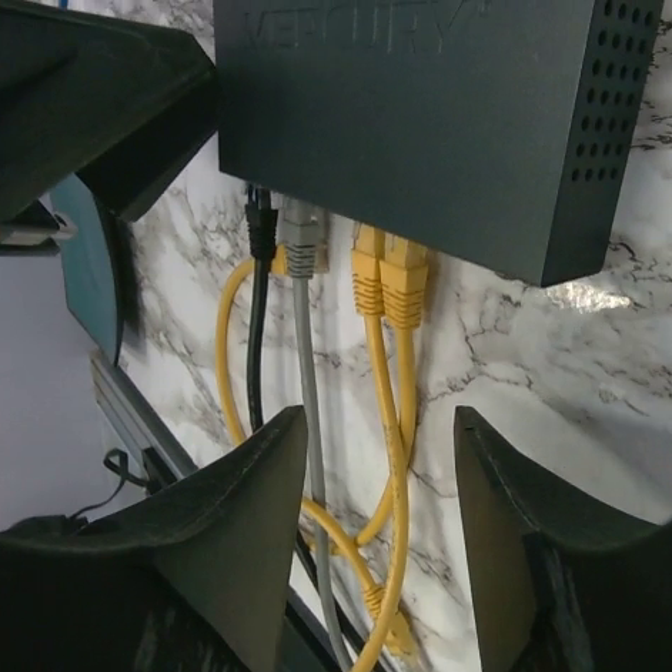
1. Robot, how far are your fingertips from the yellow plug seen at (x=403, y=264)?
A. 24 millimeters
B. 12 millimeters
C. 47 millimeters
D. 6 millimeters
C
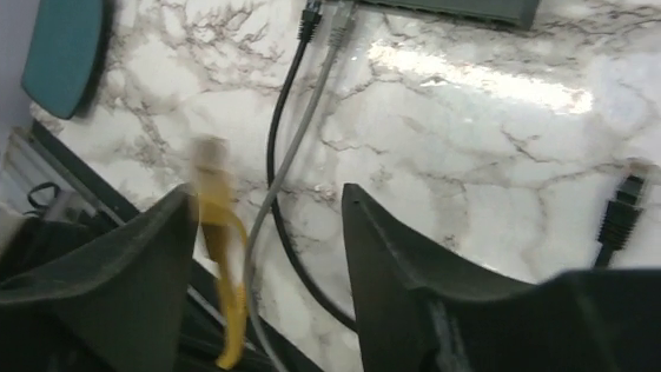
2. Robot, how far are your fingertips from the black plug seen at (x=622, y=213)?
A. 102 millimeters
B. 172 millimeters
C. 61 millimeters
B
